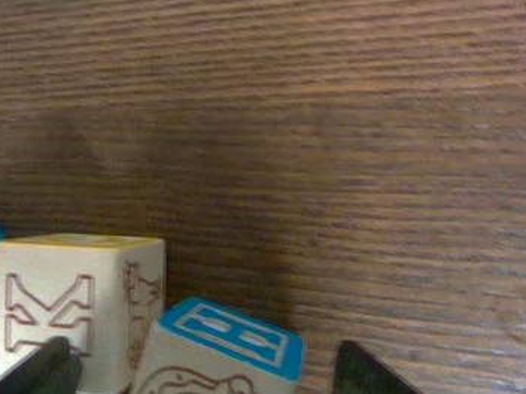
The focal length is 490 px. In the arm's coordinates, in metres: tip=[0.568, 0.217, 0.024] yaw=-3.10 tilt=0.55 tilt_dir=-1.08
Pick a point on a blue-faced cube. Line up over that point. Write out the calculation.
Blue-faced cube: pixel (221, 366)
Spot straight below the gripper: (200, 363)
Error right in the picture ~ 0.004 m
Error up in the picture ~ 0.000 m
Picture right, in the arm's axes = (cos(yaw), sin(yaw)) = (cos(-3.10), sin(-3.10)) = (-0.999, -0.042)
Picture up, in the arm's axes = (-sin(yaw), cos(yaw)) = (0.042, -0.999)
Move = error right * picture right + error up * picture up = 0.004 * (-0.999, -0.042) + 0.000 * (0.042, -0.999) = (-0.004, 0.000) m
New position = tip + move = (0.568, 0.217) + (-0.004, 0.000) = (0.564, 0.217) m
Distance to move = sqrt((-0.004)**2 + 0.000**2) = 0.004 m
Lined up before the move (within 0.02 m)? 0.004 < 0.02, so yes
